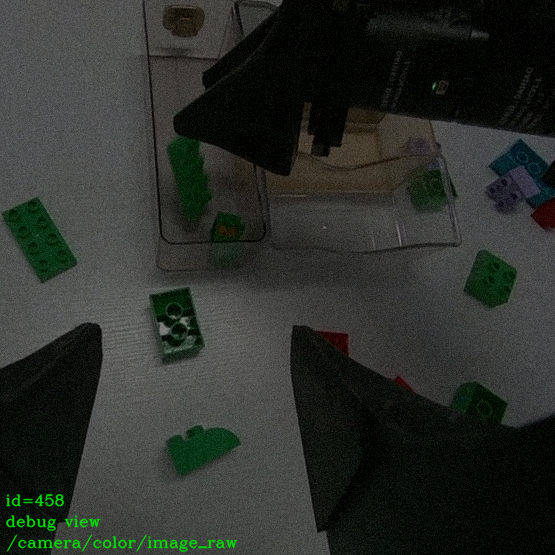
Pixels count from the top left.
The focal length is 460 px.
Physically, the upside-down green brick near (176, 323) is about 5.2 centimeters in length.
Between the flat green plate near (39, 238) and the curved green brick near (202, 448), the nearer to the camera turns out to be the curved green brick.
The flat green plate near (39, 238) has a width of 3.2 centimeters.
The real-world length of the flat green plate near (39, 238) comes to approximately 6.6 centimeters.
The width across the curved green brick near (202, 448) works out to 2.6 centimeters.
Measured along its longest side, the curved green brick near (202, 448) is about 4.5 centimeters.
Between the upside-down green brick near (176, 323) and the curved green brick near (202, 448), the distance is 9.0 centimeters.
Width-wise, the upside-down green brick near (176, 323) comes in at 3.2 centimeters.
